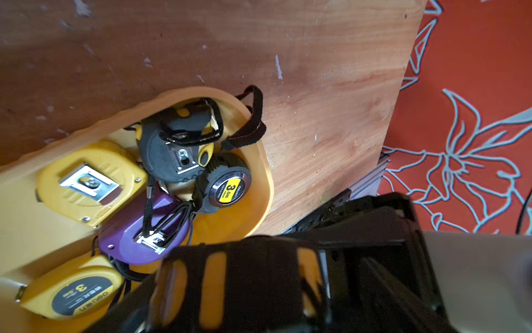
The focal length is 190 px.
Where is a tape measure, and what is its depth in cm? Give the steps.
Position in the image: (224, 183)
Opposite edges: (201, 213), (241, 158)
Apparent span = √((241 - 201)² + (213 - 158)²) = 68 px
Physical span ≈ 7.1 cm
Distance from the camera = focal length · physical span / apparent span = 190 · 7.1 / 68 = 19.8 cm
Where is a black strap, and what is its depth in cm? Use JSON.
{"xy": [252, 131], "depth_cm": 16.4}
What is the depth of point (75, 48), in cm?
12.7
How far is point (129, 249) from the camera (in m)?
0.176
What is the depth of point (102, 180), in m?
0.147
